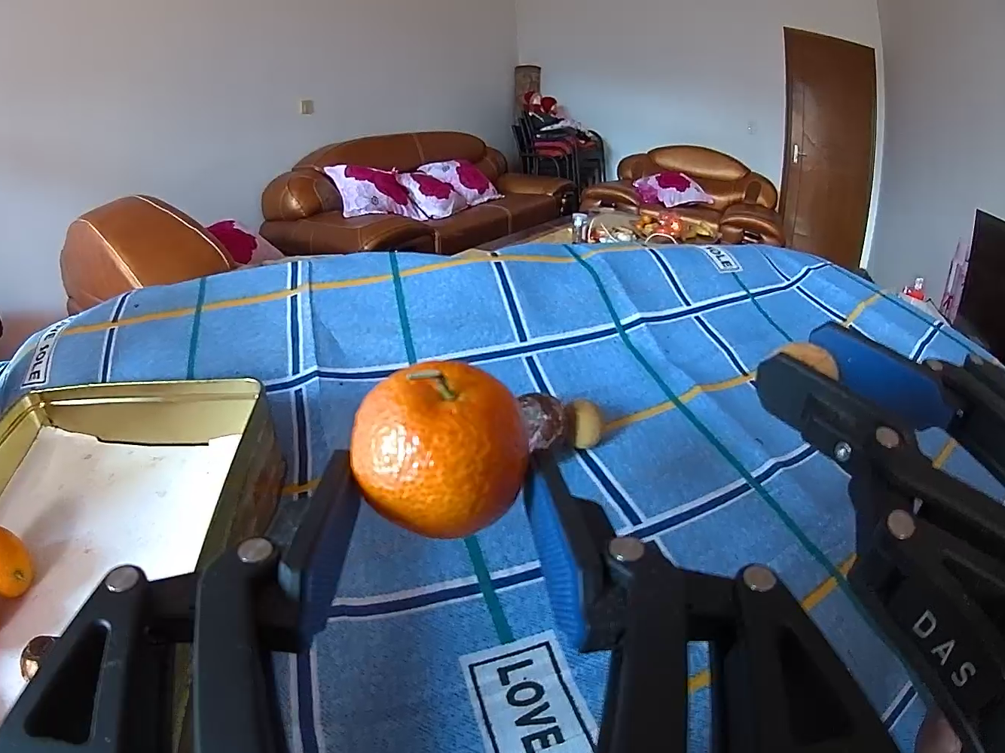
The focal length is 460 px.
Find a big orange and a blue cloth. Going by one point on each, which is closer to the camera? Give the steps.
Big orange: at (439, 450), depth ~ 9.7 cm
Blue cloth: at (699, 474), depth ~ 21.6 cm
Compare the depths: 9.7 < 21.6
Closer: big orange
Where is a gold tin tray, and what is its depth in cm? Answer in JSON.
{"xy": [146, 413], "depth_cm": 23.7}
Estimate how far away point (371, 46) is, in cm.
268.3
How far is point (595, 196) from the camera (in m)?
3.144
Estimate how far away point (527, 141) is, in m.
3.738
